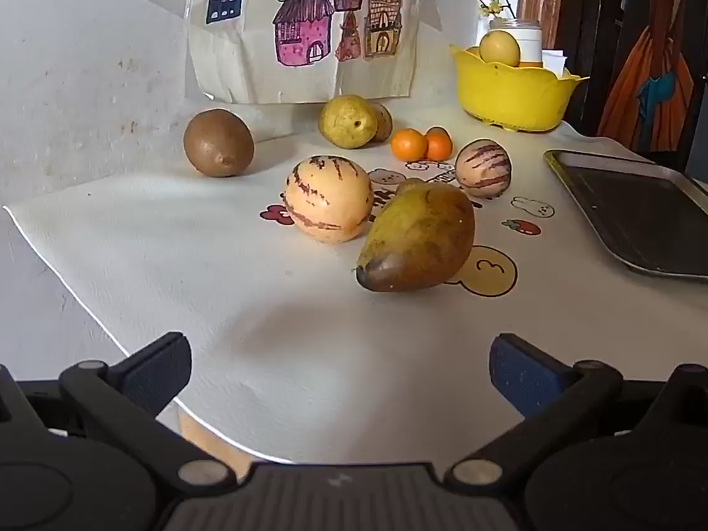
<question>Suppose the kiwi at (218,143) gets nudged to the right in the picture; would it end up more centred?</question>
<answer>Yes.</answer>
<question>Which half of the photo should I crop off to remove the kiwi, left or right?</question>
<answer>Left.</answer>
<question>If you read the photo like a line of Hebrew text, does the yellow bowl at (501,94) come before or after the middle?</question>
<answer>Before.</answer>
